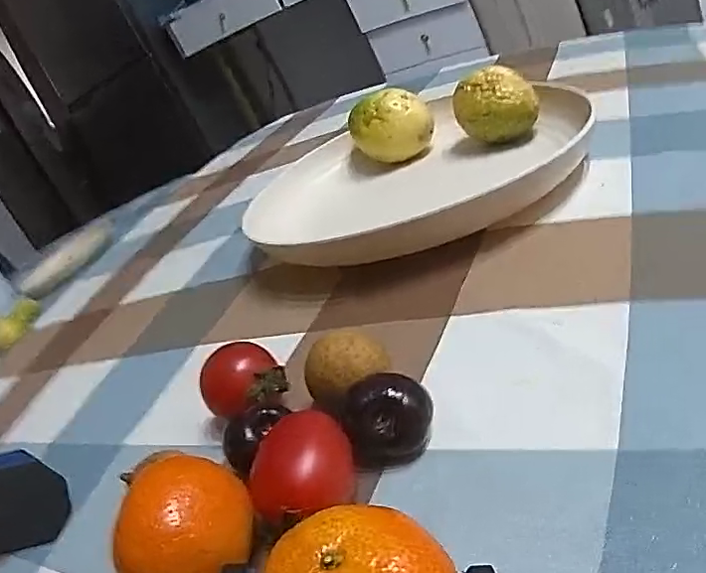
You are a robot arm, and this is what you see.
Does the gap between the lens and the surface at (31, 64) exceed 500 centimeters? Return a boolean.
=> False
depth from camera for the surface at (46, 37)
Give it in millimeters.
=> 2094 millimeters
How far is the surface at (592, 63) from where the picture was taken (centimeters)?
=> 46.5 centimeters
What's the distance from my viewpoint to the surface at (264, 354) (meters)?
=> 0.207 meters
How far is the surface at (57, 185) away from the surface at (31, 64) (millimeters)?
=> 618 millimeters
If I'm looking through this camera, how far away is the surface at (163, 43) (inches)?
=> 81.3 inches
